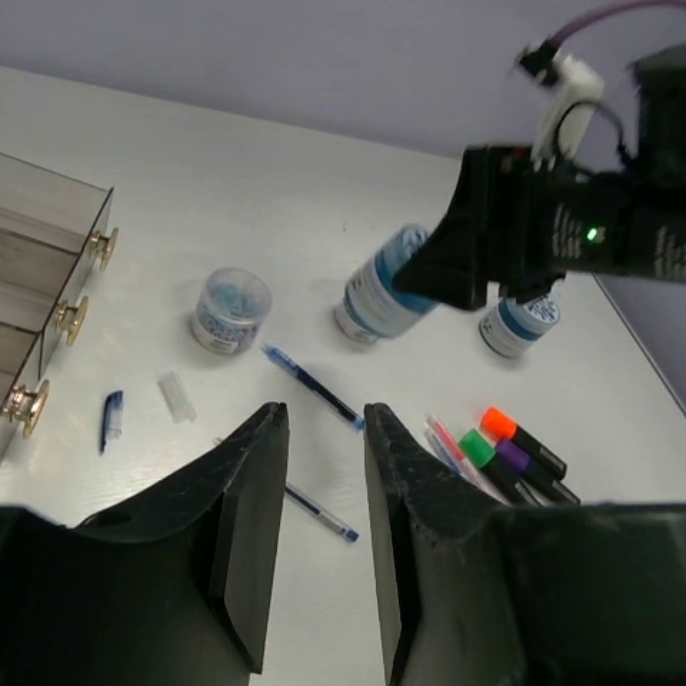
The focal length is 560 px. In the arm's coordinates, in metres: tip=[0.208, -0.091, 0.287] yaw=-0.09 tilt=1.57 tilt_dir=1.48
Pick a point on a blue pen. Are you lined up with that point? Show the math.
Blue pen: at (273, 353)
Going straight down, the gripper lands at: (146, 633)
Gap right in the image: about 0.062 m
Gap up in the image: about 0.243 m
Image right, in the arm's axes = (cos(yaw), sin(yaw)) = (cos(-0.09), sin(-0.09)) = (0.996, -0.090)
Image up, in the arm's axes = (-sin(yaw), cos(yaw)) = (0.090, 0.996)
Move = gap right * image right + gap up * image up = 0.062 * (0.996, -0.090) + 0.243 * (0.090, 0.996) = (0.084, 0.236) m
Target = tip + move = (0.208, -0.091) + (0.084, 0.236) = (0.292, 0.145) m
Length of the move = sqrt(0.084^2 + 0.236^2) = 0.251 m
Lined up (within 0.02 m)? 0.251 >= 0.02, so no
